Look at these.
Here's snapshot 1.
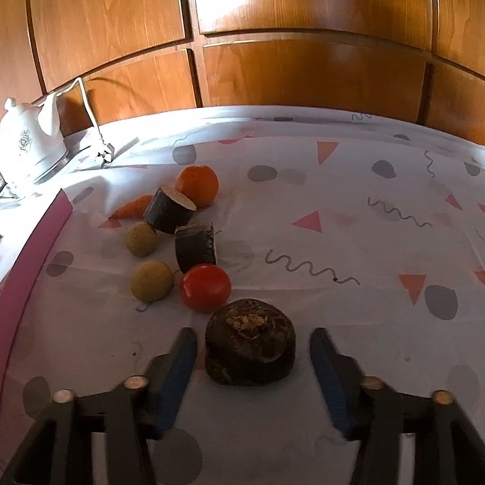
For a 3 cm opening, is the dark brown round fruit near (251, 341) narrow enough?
No

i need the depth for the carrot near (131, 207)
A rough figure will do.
The estimated depth of the carrot near (131, 207) from the camera is 21 cm.

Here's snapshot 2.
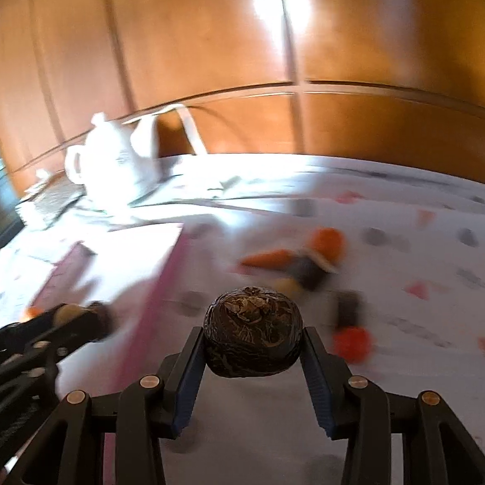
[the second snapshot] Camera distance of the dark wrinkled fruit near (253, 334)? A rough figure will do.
The dark wrinkled fruit near (253, 334) is at a depth of 10 cm.

